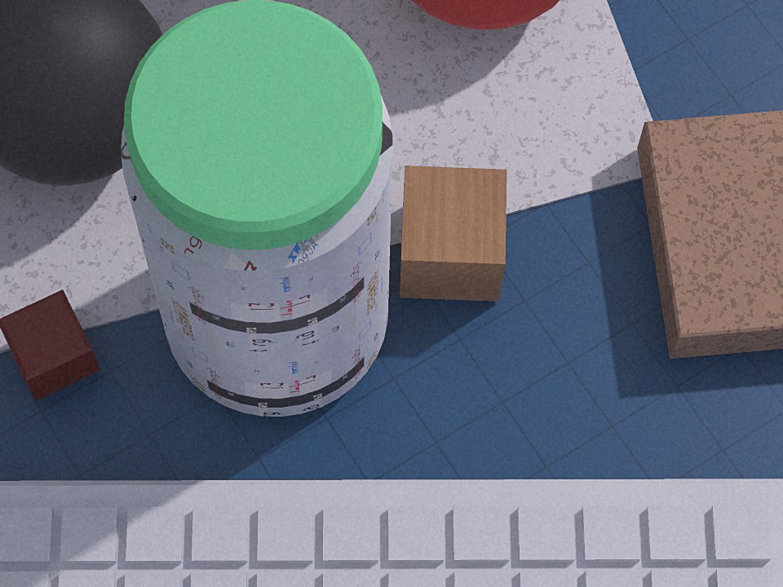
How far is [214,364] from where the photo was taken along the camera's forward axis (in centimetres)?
58.1

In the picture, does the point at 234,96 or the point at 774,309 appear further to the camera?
the point at 774,309

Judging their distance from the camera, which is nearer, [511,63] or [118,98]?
[118,98]

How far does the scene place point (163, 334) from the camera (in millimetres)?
632

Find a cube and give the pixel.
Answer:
[453,233]

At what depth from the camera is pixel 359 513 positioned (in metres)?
0.59

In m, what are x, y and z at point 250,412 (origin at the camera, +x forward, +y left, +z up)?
(0.614, 0.042, -0.036)

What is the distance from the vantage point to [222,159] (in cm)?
49.4

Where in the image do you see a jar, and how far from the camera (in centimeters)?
(263, 203), 49.0 centimeters

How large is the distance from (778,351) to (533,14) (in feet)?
0.43

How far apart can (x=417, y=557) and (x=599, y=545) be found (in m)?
0.05

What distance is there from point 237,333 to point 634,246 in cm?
15.4

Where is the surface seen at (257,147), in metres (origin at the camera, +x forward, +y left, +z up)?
(0.495, 0.033, 0.036)

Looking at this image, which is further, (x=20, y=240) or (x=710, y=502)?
(x=20, y=240)

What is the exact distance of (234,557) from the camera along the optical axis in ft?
1.94

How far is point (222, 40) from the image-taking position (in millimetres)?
506

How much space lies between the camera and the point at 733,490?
60.2cm

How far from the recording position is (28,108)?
23.41 inches

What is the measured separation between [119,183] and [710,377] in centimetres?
19.6
